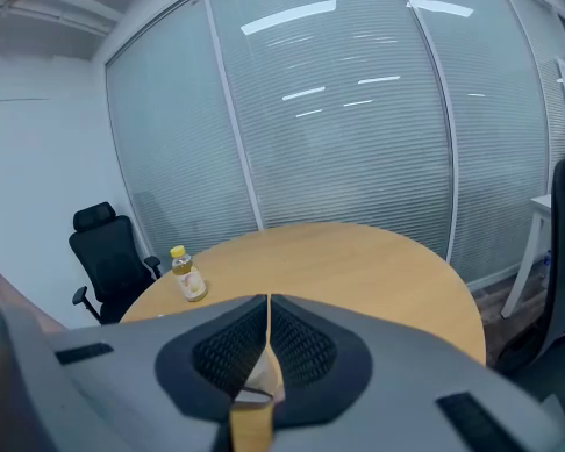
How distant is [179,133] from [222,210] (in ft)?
1.80

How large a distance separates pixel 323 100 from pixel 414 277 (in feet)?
2.59

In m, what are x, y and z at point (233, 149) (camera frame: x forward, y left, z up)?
(0.855, 0.261, 0.407)

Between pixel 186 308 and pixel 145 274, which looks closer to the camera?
pixel 186 308

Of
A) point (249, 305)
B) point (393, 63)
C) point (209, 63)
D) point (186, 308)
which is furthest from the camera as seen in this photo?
point (209, 63)

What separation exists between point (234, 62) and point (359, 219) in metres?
1.06

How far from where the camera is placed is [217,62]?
66.4 cm

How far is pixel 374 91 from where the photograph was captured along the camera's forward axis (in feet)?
2.08

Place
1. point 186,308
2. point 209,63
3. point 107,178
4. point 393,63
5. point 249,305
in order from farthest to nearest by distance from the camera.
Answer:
point 107,178
point 209,63
point 393,63
point 186,308
point 249,305

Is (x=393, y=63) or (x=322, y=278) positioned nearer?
(x=322, y=278)

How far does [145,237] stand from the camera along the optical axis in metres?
1.23

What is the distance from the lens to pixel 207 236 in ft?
3.59

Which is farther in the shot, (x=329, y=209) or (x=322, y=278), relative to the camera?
(x=329, y=209)

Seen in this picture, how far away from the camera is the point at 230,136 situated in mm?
830

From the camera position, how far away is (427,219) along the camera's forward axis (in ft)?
2.68

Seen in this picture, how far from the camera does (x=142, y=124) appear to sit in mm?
864

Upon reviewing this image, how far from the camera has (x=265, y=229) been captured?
96.0 cm

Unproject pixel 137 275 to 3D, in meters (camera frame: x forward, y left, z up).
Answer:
(1.143, 1.149, -0.433)

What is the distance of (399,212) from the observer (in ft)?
2.74

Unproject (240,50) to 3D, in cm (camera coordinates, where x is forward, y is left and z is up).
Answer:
(63.8, 20.6, 90.7)

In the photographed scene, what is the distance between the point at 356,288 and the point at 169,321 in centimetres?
44.7

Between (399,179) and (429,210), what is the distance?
259mm

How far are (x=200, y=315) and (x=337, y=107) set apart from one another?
2.990 feet
